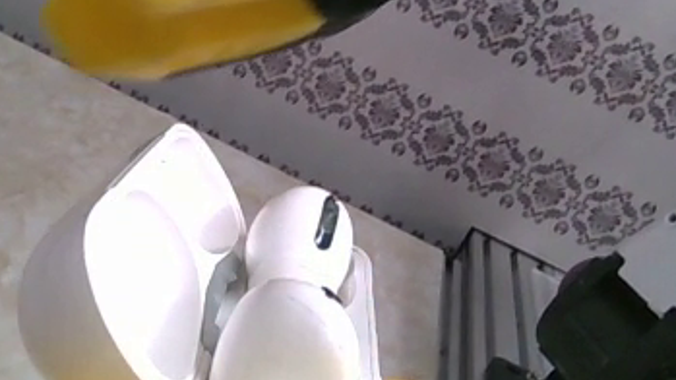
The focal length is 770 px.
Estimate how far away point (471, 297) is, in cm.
65.5
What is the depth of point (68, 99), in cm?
68.0
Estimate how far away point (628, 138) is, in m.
0.708
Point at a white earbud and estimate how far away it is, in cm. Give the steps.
Location: (283, 371)
Edge pixels: (214, 355), (356, 376)
Size in the image = sqrt((356 - 214)**2 + (376 - 355)**2) = 144 px
Real size ~ 1.5 cm
Distance from the camera = focal length * real size / size in the image = 770 * 1.5 / 144 = 8.0 cm
